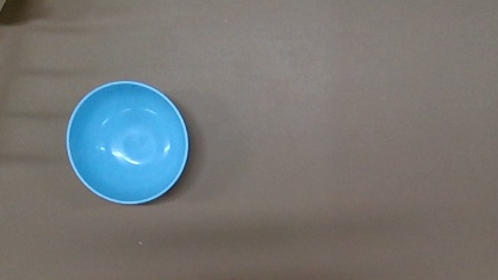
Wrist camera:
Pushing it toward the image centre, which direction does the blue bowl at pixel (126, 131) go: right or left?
right
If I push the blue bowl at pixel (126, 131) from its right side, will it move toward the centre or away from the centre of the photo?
away from the centre
